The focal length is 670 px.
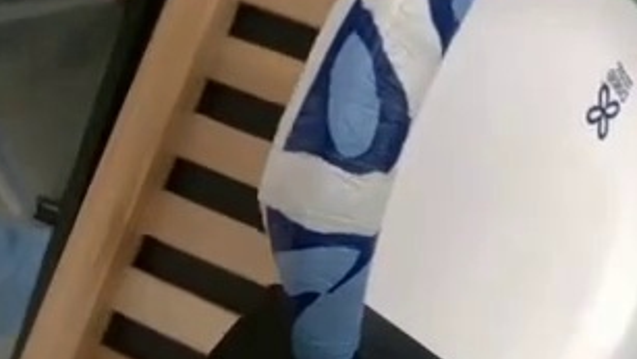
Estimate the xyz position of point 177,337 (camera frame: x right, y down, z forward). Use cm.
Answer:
(-4.3, 4.8, 20.0)

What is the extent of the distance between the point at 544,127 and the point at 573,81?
0.01 m

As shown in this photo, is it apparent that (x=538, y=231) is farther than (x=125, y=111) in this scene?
No

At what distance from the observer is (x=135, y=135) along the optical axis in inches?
7.81

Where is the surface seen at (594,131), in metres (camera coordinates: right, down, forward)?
(0.060, -0.010, 0.154)

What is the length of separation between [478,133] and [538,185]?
0.071 ft

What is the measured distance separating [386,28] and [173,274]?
14.7 cm

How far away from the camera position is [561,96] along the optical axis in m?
0.15

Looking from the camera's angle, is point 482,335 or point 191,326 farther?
point 191,326

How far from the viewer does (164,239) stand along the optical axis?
0.670 feet

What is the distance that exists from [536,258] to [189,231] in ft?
0.33

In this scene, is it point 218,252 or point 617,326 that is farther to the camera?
point 218,252

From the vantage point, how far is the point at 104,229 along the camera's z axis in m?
0.20

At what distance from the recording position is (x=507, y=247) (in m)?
0.14

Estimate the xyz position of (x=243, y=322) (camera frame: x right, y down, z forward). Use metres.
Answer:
(-0.010, 0.019, 0.088)

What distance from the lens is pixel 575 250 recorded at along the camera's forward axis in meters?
0.16

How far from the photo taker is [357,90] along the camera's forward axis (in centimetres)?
7.2

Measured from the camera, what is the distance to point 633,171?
161mm

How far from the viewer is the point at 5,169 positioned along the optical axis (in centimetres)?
83.2

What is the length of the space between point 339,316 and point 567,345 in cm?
10.3

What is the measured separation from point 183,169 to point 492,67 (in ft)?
0.35

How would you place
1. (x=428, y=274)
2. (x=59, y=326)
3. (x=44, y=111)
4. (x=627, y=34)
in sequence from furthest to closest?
(x=44, y=111), (x=59, y=326), (x=627, y=34), (x=428, y=274)

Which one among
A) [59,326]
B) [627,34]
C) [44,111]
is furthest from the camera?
[44,111]
